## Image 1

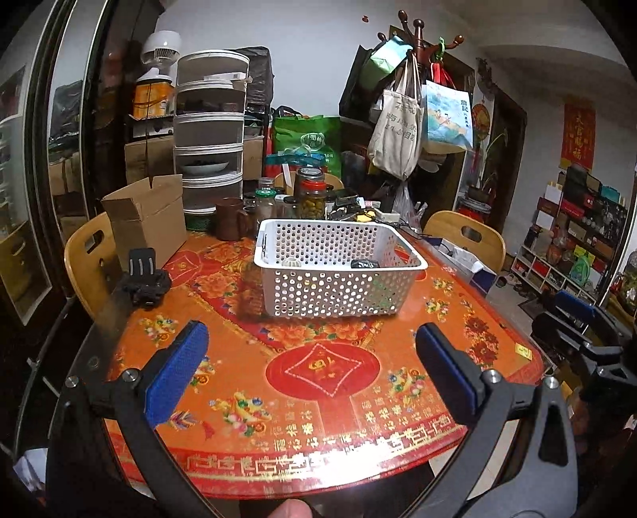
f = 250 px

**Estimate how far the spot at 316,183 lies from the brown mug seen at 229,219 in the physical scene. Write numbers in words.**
thirty-three centimetres

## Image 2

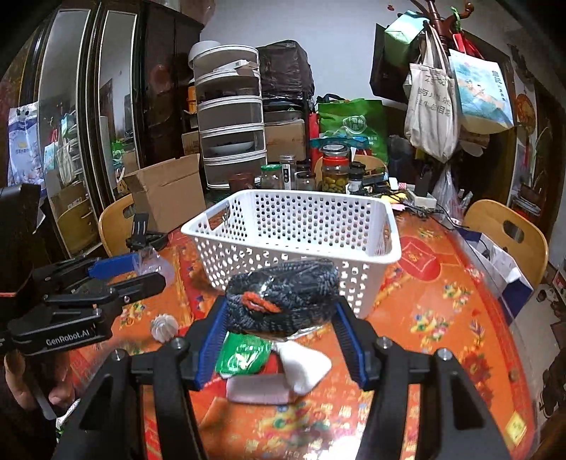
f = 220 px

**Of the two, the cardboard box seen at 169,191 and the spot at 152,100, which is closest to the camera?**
the cardboard box seen at 169,191

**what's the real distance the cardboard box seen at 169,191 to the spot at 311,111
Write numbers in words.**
ninety-five centimetres

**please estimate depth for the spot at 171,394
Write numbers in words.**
five centimetres

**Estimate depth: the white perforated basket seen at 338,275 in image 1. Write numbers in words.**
thirty-nine centimetres

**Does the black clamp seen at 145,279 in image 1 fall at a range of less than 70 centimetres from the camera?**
yes

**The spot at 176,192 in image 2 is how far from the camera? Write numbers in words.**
fifty-nine centimetres

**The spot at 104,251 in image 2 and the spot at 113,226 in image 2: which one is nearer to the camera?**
the spot at 113,226 in image 2

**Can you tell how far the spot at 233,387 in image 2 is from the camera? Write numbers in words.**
nineteen centimetres

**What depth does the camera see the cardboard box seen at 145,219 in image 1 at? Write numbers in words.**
forty-five centimetres

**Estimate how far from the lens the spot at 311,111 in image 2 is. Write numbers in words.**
one hundred nine centimetres

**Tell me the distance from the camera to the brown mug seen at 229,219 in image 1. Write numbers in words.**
sixty-eight centimetres

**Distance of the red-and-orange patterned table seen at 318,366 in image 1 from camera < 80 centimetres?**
yes

